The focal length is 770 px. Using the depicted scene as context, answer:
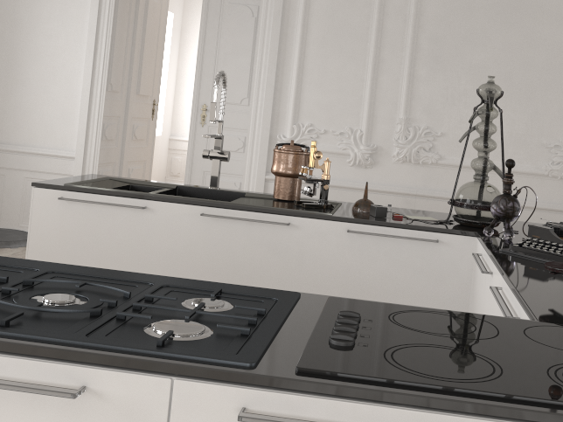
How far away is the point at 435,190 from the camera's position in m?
6.00

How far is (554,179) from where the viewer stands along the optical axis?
5.84 m

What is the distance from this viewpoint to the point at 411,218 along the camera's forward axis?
3274 millimetres

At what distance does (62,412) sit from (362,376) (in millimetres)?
456

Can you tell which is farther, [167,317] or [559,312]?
[559,312]

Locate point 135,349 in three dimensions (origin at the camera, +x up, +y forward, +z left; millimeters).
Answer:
(-212, 1249, 224)

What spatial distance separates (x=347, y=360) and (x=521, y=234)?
2.10 m

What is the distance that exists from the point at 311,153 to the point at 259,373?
2.30 metres

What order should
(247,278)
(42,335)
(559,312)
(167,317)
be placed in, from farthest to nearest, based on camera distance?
1. (247,278)
2. (559,312)
3. (167,317)
4. (42,335)

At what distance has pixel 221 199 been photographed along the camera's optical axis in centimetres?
379

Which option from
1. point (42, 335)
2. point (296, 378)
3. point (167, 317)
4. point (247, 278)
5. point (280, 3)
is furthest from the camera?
point (280, 3)

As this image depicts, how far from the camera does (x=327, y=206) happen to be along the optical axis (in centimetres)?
346

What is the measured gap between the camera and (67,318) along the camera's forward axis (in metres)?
1.40

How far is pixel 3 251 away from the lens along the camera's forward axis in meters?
6.32

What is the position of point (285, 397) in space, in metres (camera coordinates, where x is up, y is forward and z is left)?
(-0.27, 1.18, -0.01)

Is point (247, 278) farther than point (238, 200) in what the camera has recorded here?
No

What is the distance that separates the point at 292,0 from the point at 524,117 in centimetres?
204

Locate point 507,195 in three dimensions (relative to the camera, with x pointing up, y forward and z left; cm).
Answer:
(6, 300, -89)

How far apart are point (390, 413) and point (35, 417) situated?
54 cm

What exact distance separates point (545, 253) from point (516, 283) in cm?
49

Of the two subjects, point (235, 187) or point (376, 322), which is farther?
point (235, 187)

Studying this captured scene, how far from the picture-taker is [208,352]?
1.27 metres

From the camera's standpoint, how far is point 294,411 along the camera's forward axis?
3.87ft
